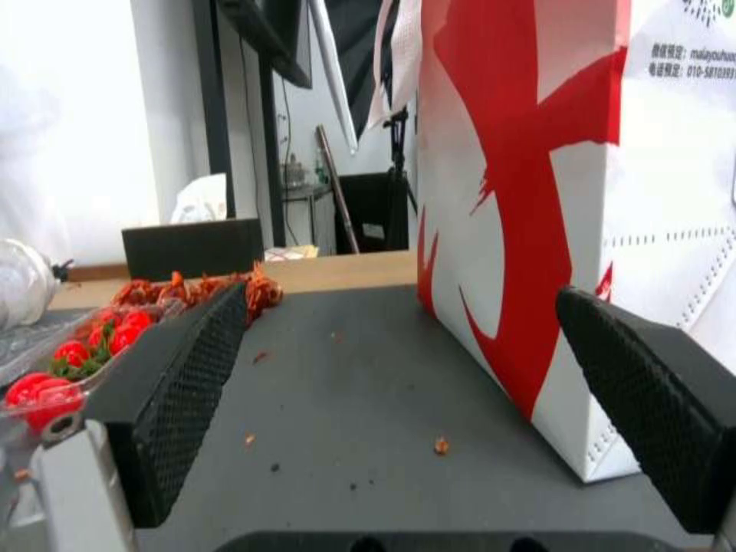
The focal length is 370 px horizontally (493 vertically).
Straight-line distance, the bag @ (529,192) to the surface at (695,328)? Report lengths in millimeters. Don't guess: give n/a if it isn't shown. -> 101
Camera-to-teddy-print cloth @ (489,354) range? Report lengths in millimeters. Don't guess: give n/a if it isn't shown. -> n/a
